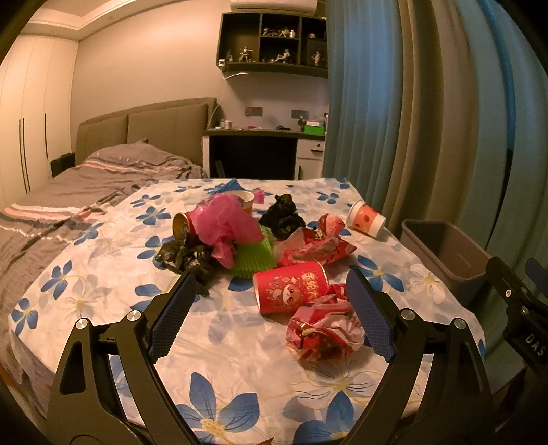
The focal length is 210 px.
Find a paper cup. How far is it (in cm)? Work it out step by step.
Position in the image: (286, 288)
Opposite edges: (255, 296), (328, 280)
Size in the image = √((328 − 255)² + (296 − 280)²) = 75 px
Physical size ≈ 8.9 cm
Distance from the camera = focal length × physical size / size in the image = 210 × 8.9 / 75 = 24.9 cm
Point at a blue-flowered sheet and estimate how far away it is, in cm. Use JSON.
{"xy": [229, 373], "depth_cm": 17.0}
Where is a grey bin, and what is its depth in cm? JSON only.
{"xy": [448, 252], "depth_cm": 44.0}
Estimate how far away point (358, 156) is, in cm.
94.4
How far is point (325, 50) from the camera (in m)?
1.442
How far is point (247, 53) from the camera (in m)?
1.493
